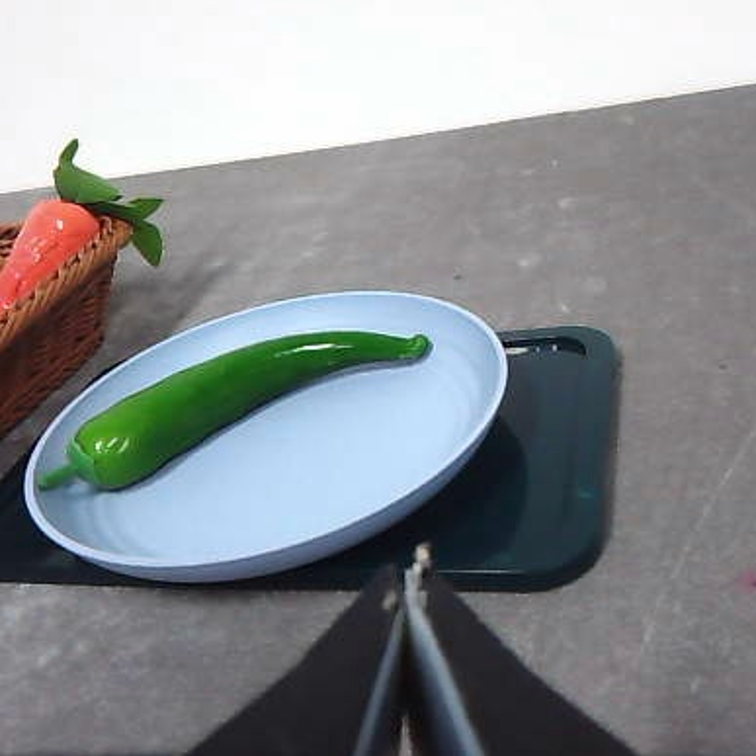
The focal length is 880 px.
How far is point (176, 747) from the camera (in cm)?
26.4
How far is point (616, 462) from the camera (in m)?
0.333
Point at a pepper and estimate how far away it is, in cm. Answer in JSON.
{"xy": [233, 397], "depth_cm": 38.9}
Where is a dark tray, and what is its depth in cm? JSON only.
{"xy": [559, 481], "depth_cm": 32.4}
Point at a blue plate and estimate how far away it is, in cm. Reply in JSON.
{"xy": [350, 481], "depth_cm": 34.4}
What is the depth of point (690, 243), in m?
0.468
